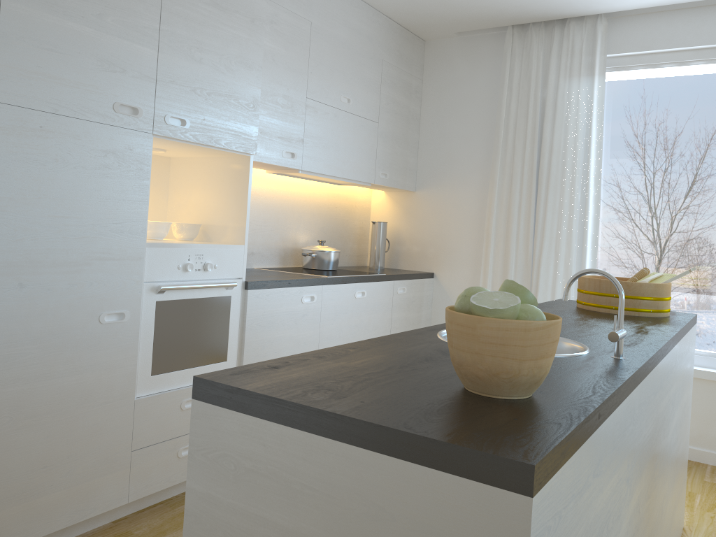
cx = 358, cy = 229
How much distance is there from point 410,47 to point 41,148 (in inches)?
120

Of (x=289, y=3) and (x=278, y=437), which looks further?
(x=289, y=3)

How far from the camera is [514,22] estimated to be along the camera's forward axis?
4.19 m

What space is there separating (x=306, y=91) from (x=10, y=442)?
90.0 inches

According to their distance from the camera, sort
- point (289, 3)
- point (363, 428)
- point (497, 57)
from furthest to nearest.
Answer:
point (497, 57) > point (289, 3) > point (363, 428)

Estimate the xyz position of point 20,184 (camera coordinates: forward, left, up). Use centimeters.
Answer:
(201, 109, 15)

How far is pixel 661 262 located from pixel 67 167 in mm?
3399

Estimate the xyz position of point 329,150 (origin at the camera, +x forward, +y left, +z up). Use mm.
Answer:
(3761, 172, 479)

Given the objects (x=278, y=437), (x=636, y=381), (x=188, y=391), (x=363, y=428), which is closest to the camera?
(x=363, y=428)

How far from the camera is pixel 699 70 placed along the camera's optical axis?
3.79 metres

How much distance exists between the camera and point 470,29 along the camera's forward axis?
438cm

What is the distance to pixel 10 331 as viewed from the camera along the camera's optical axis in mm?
2004

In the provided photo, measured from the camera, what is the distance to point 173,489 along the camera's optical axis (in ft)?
8.94

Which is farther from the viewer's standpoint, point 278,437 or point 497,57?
point 497,57

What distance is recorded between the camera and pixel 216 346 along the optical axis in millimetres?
2803

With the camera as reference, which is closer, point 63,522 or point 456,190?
point 63,522

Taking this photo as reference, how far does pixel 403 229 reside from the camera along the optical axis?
4.76 metres

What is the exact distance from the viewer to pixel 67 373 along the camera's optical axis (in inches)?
85.7

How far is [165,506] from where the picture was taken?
2.63 meters

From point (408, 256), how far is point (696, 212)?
196 centimetres

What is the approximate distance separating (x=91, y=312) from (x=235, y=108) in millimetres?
1091

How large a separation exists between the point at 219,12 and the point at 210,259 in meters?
1.08

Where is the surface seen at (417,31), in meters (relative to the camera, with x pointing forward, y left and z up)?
(4.52, -0.44, 1.44)
